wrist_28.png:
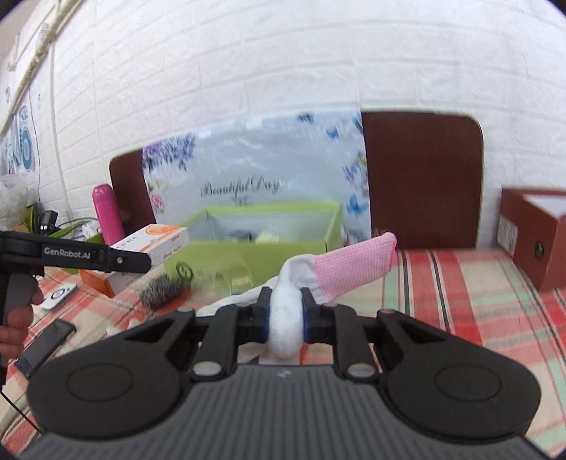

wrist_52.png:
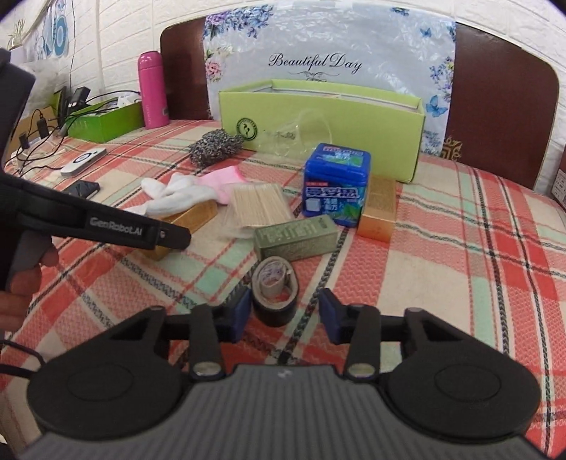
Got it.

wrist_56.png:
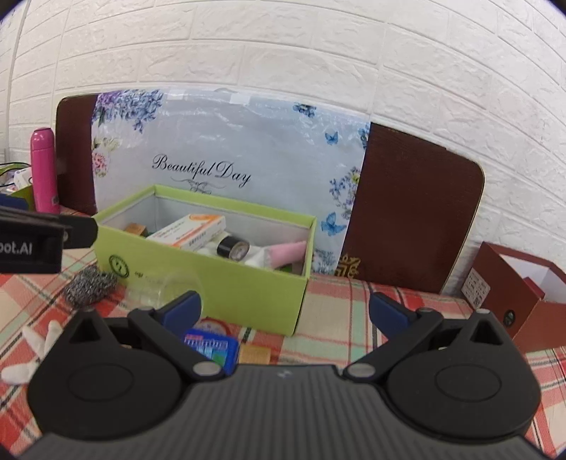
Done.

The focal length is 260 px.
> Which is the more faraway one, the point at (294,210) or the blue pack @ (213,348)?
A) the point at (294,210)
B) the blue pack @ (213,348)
A
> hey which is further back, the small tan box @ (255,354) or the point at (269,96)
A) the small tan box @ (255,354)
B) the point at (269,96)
B
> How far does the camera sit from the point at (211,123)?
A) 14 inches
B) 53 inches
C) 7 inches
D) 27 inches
A
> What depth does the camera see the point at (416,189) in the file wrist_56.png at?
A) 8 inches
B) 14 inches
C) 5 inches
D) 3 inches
B
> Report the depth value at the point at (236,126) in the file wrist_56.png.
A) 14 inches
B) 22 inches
A
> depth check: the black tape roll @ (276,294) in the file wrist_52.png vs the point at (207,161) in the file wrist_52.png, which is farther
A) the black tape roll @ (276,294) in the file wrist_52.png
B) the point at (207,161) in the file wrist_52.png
B
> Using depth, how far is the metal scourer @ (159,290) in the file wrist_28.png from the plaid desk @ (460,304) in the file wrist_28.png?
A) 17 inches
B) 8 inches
A
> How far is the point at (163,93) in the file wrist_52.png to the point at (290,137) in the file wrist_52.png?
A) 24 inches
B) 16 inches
B
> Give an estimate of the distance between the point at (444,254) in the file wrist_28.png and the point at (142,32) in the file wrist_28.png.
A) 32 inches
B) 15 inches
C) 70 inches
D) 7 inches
A
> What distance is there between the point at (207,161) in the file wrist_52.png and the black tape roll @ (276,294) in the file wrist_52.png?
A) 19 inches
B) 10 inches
B
